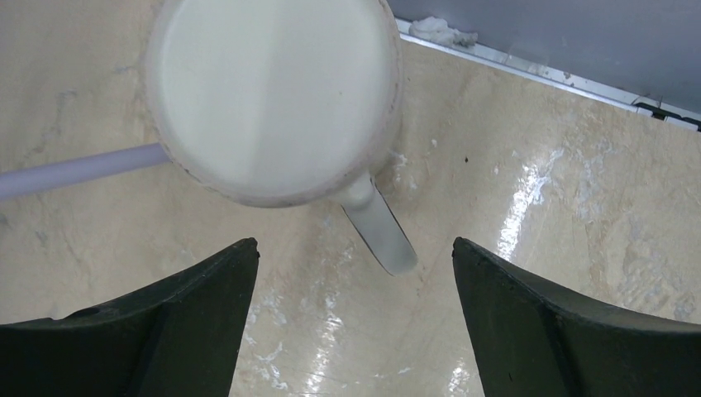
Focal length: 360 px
<question>Find the depth of the point at (473, 160). I need it in centimetres.</question>
<answer>23.2 cm</answer>
<question>What's the distance from my viewpoint to the point at (344, 263)? I need it in centimetres.</question>
<answer>24.6 cm</answer>
<question>Can you measure the point at (42, 219) to the point at (344, 263)? I need it in centimetres.</question>
<answer>23.3 cm</answer>
<question>Estimate depth: the point at (443, 346). I need it in centimetres.</question>
<answer>24.3 cm</answer>
<question>i need the depth for the point at (419, 255)
I need it in centimetres.</question>
<answer>24.0 cm</answer>
<question>From the camera's point of view, which is nearer: the point at (42, 219) or the point at (656, 64)?</question>
<answer>the point at (656, 64)</answer>
<question>Can you estimate how far the point at (443, 346) is from the point at (419, 255)? I need it in centimetres.</question>
<answer>6.5 cm</answer>
<question>Find out if the point at (486, 363) is farther than 22 cm from the camera
Return a boolean.</question>
<answer>false</answer>
